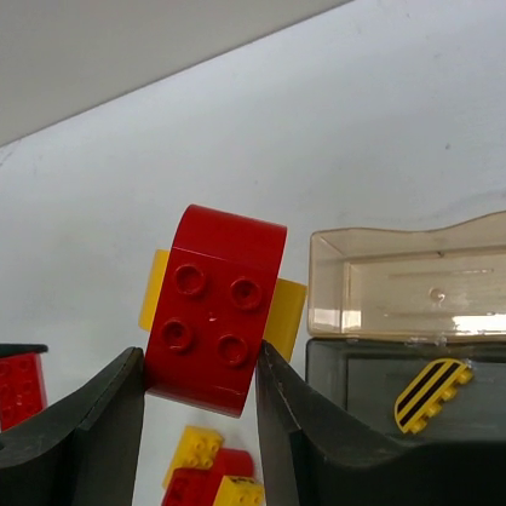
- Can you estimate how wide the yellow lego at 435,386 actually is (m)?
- 0.023 m
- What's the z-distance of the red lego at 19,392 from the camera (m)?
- 0.344 m
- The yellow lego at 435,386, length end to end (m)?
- 0.061 m
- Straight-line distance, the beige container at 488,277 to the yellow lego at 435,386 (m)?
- 0.093 m
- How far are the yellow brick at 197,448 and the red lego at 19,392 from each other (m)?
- 0.163 m
